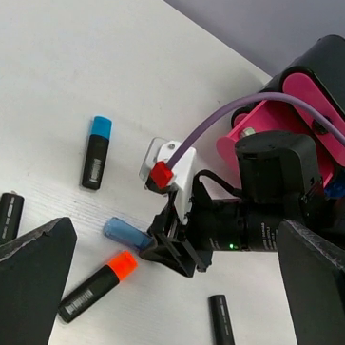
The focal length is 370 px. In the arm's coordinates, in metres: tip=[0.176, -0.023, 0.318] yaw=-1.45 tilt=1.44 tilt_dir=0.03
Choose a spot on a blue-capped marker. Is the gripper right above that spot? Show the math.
Blue-capped marker: at (95, 151)
Spot straight below the gripper: (5, 329)
Gap right in the picture: about 0.053 m
Gap up in the picture: about 0.223 m
Picture right, in the arm's axes = (cos(yaw), sin(yaw)) = (cos(-1.45), sin(-1.45)) = (0.121, -0.993)
Picture up, in the arm's axes = (-sin(yaw), cos(yaw)) = (0.993, 0.121)
Move = gap right * picture right + gap up * picture up = 0.053 * (0.121, -0.993) + 0.223 * (0.993, 0.121) = (0.228, -0.026) m
Target = tip + move = (0.176, -0.023) + (0.228, -0.026) = (0.404, -0.049) m
Length of the move = sqrt(0.228^2 + (-0.026)^2) = 0.229 m
Lined up (within 0.02 m)? 0.229 >= 0.02, so no
